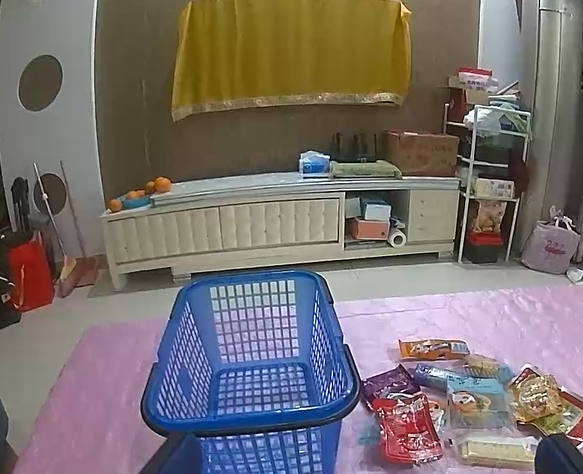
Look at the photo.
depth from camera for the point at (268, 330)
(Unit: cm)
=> 51.2
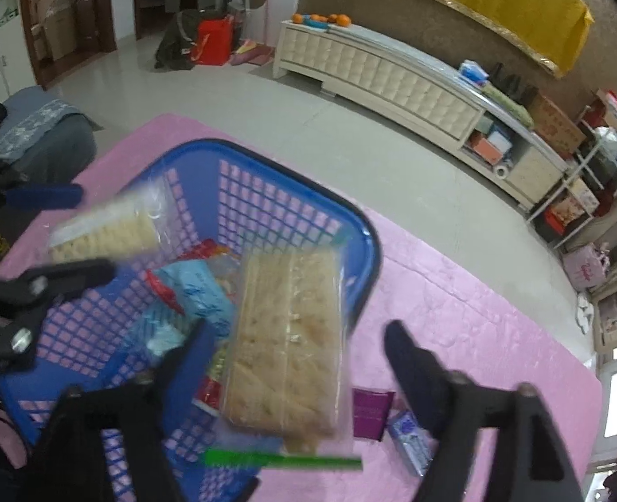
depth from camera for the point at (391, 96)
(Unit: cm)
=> 117.5
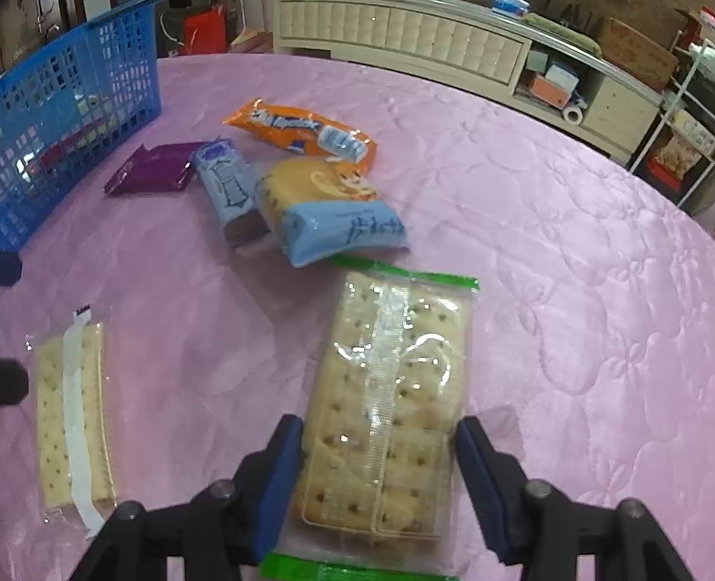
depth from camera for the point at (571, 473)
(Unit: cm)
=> 10.9
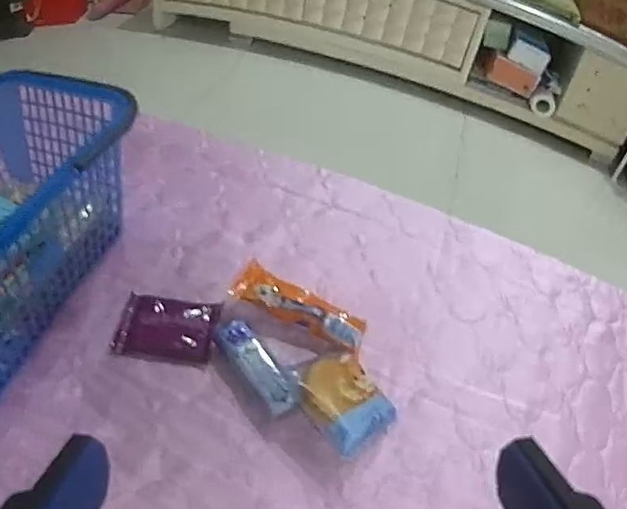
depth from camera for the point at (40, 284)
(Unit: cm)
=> 30.1
